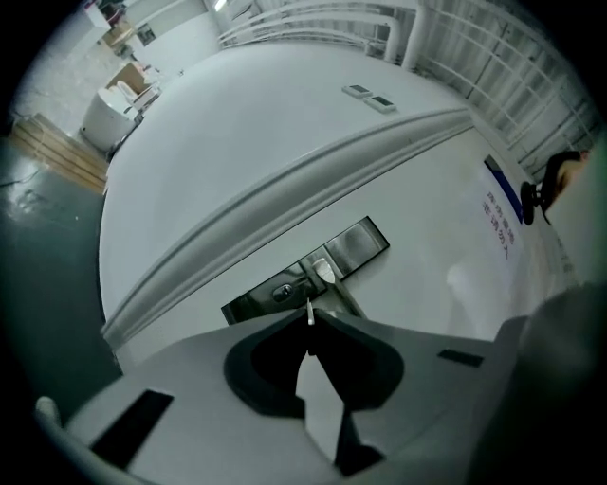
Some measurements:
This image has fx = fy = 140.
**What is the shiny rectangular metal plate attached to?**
The front of the large white appliance

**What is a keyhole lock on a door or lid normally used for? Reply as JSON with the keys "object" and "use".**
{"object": "lock", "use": "keeping a door or lid securely shut"}

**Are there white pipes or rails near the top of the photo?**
Yes, there are white pipes or rails near the top.

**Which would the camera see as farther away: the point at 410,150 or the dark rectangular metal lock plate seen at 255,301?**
The point at 410,150

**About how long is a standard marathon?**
About 42 kilometres

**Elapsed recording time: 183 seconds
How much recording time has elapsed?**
183 seconds

